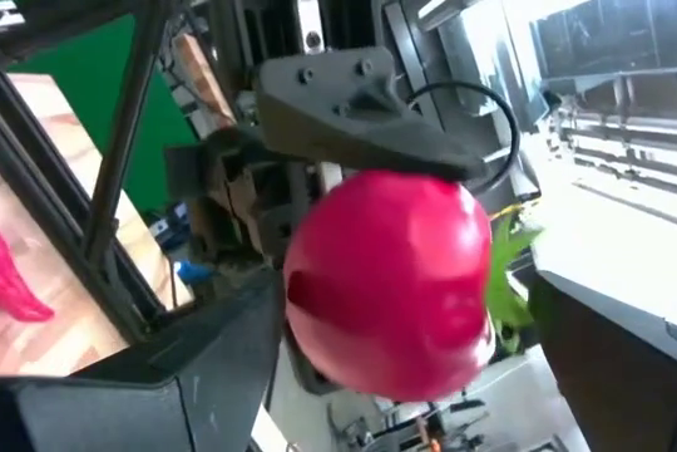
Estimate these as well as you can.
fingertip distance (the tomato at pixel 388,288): 0.6 inches
